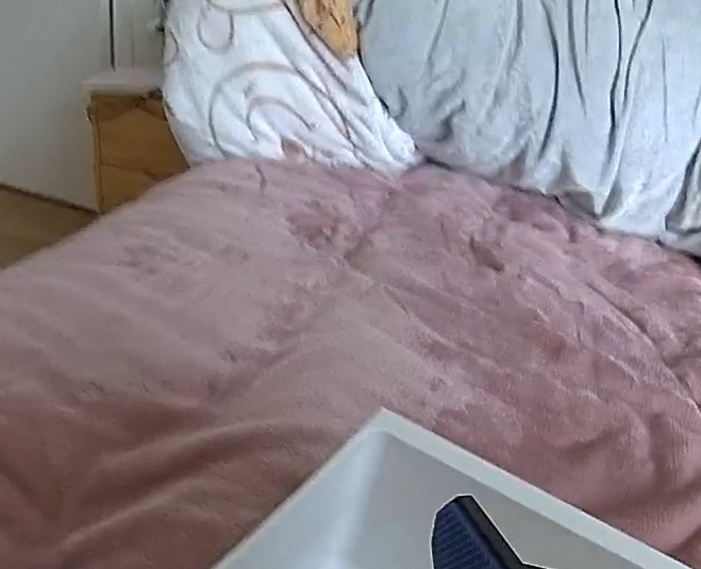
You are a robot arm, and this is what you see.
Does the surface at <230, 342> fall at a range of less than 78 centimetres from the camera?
Yes.
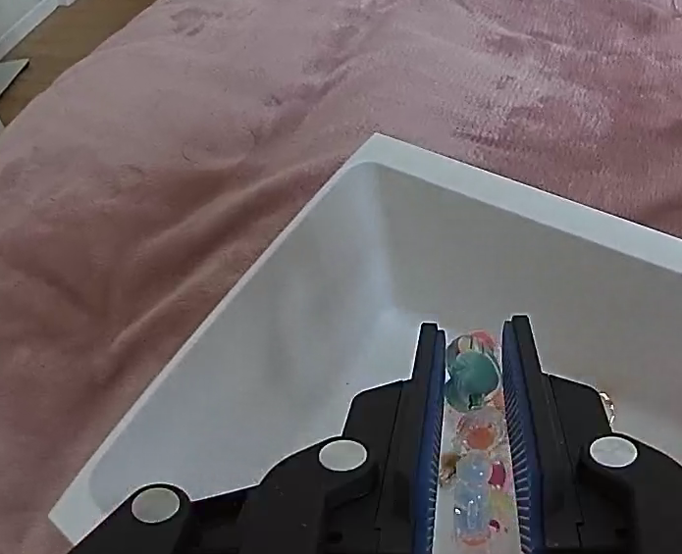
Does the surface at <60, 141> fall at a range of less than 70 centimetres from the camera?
Yes.
